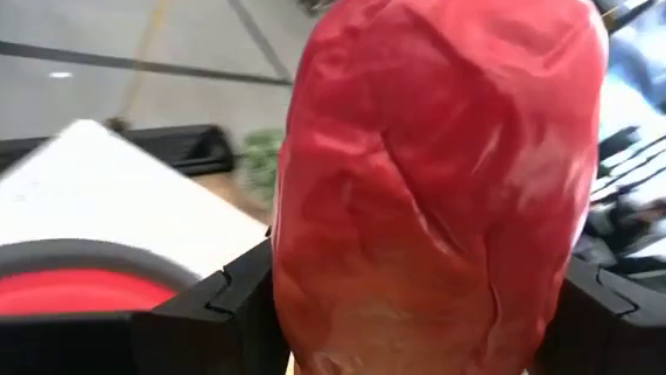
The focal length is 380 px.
fingers to the long red-and-yellow fruit how far
A rough figure will do.
0.05 metres
